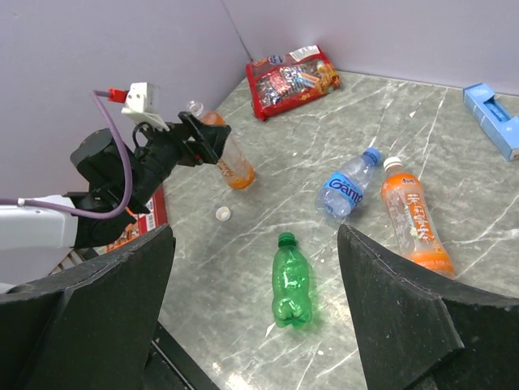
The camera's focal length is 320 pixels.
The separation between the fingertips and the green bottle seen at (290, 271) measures 36.8 cm.
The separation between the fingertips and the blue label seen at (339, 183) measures 40.5 cm.
